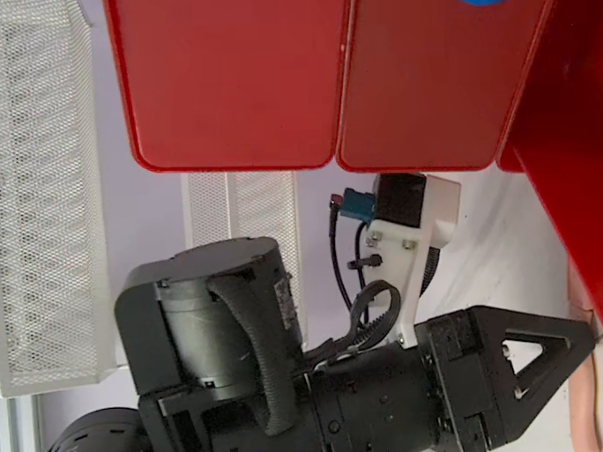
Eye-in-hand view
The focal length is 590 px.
Estimate how far from the lens pixel (151, 344) is. In centimetres, please. Leave out the unit.
28.7
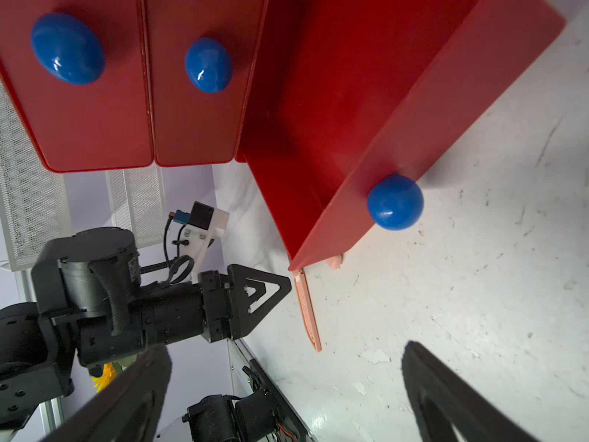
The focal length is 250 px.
Estimate how far from the lens pixel (267, 246) is. In centimetres, please. Leave out the unit.
39.5
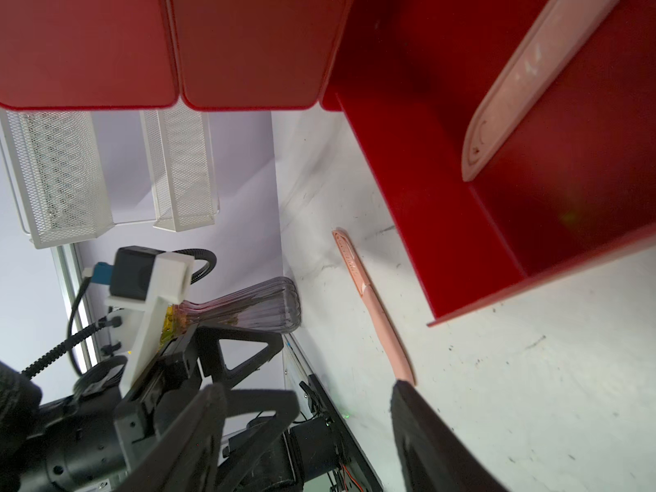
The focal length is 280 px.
Estimate how far from the lens pixel (615, 114) is. In centimetres, please. Leave out the unit.
11.1
